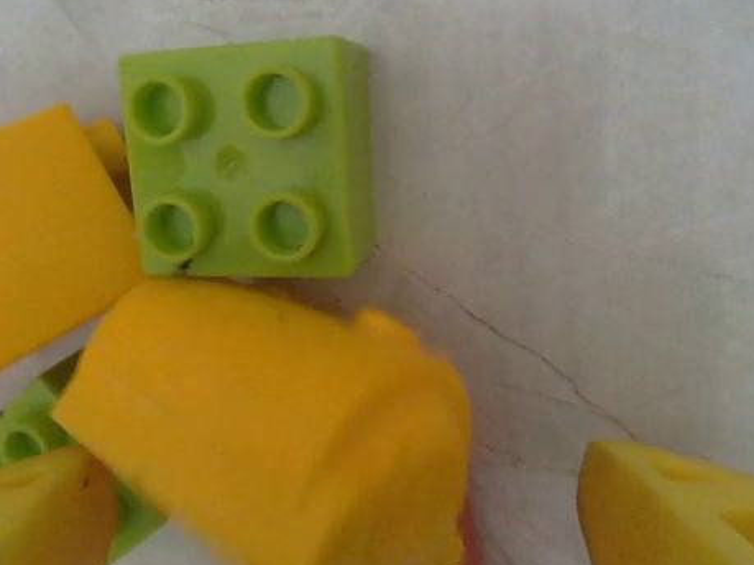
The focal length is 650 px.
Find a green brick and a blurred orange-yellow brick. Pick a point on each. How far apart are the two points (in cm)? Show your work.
Green brick: at (247, 158), depth ≈ 8.6 cm
Blurred orange-yellow brick: at (285, 445), depth ≈ 7.2 cm
Difference in the image plane ≈ 3.4 cm
Depth difference = 8.6 - 7.2 = 1.4 cm
Straight-line distance = √(difference in the image plane² + depth difference²) = √(3.4² + 1.4²) = 3.7 cm
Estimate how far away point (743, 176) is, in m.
0.090
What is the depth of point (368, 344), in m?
0.079
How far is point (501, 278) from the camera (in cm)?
10.1
